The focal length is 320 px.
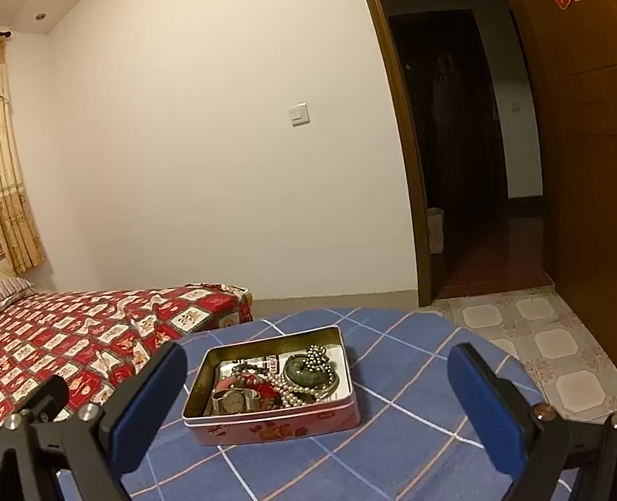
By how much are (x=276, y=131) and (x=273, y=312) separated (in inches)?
38.95

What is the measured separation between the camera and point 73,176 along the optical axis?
1833mm

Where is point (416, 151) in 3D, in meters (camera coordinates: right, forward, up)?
(0.488, 1.320, 0.453)

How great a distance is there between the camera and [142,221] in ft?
5.895

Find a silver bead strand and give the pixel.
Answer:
(295,393)

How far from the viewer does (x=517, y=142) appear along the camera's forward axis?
2.436 metres

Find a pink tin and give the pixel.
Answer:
[272, 432]

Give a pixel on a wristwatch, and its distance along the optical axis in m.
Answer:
(233, 401), 0.335 m

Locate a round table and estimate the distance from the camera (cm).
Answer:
(374, 496), 21.1 cm

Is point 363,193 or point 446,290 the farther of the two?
point 446,290

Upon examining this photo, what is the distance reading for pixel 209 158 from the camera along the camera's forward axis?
155.2 centimetres

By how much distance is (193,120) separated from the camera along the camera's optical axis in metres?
1.501

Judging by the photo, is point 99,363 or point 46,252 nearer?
point 99,363

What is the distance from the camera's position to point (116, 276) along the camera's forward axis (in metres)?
2.034

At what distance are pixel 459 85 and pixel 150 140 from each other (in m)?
2.627

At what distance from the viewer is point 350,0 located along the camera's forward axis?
3.638 ft

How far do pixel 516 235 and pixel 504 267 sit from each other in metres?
0.659

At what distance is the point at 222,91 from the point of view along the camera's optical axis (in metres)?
1.413

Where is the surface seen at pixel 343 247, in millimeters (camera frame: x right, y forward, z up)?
(174, 1554, 14)

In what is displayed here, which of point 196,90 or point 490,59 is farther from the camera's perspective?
point 490,59

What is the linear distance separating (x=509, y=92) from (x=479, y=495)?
324.7cm
